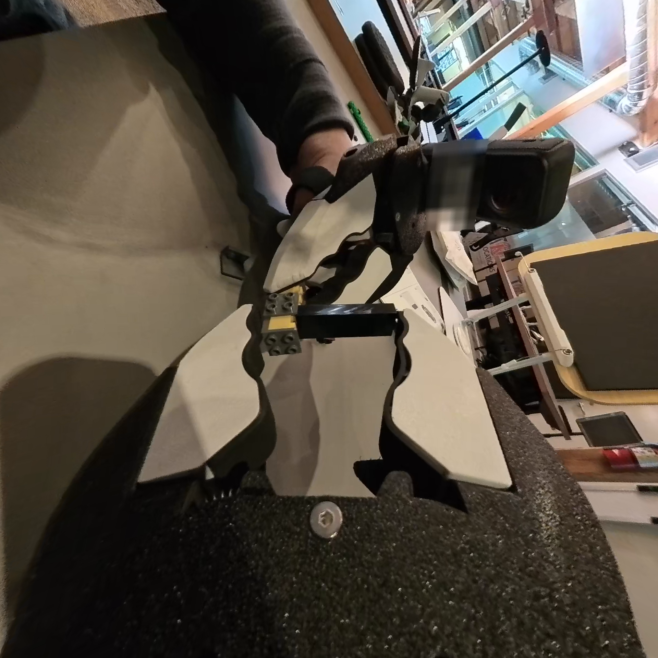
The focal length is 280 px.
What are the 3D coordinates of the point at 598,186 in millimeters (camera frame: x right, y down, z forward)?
(4418, -2337, 4519)

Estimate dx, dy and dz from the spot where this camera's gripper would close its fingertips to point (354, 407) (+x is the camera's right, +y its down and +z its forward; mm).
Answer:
(23, 79, 101)

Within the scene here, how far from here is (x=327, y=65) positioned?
48.6 centimetres

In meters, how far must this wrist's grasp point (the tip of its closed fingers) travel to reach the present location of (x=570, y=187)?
6.705

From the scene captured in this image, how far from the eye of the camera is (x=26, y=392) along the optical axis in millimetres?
97

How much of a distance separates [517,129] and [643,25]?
157.1cm

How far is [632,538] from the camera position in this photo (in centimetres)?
242.3

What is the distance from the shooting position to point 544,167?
0.461ft

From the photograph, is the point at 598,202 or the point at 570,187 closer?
the point at 598,202

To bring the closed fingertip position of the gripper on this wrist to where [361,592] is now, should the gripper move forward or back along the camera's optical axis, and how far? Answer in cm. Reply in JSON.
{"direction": "back", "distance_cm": 10.2}

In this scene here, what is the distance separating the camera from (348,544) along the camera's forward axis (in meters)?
0.046

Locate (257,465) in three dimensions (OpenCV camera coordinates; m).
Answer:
(-0.019, 0.036, 0.073)

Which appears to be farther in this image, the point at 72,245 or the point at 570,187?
the point at 570,187

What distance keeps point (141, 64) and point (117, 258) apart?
14.6cm

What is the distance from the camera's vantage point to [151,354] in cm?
13.2

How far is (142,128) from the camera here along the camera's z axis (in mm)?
165

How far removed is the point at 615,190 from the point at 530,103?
81.56 inches

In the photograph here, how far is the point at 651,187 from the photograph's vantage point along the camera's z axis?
3810 millimetres

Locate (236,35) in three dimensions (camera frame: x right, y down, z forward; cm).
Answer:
(-6.9, -22.0, 20.6)

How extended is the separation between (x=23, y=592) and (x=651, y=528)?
4.028 metres

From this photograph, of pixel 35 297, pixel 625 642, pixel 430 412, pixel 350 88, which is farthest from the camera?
pixel 350 88

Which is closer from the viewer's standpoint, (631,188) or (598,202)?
(631,188)

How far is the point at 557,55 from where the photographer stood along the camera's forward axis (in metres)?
4.566

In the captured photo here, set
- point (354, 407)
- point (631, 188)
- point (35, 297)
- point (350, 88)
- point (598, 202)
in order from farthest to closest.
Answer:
point (598, 202) > point (631, 188) > point (350, 88) > point (354, 407) > point (35, 297)

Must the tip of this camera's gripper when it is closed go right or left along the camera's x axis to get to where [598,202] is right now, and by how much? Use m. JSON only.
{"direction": "right", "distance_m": 4.312}

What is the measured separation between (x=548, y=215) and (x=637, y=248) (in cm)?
56.8

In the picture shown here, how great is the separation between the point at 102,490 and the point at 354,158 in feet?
0.556
